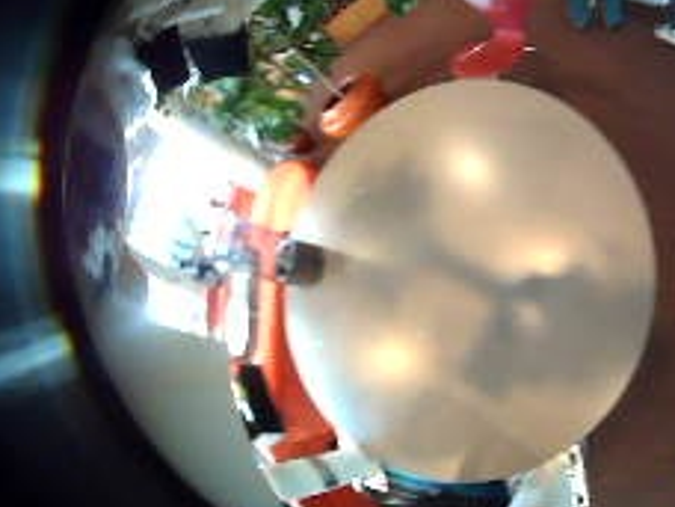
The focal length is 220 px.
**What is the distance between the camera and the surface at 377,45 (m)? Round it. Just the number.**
2.87

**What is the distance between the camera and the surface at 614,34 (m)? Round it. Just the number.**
0.12

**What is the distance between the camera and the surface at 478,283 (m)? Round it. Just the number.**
0.29

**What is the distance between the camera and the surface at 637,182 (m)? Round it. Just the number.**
0.28

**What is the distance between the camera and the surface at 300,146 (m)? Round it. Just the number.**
2.98

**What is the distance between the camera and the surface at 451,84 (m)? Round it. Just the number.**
0.40

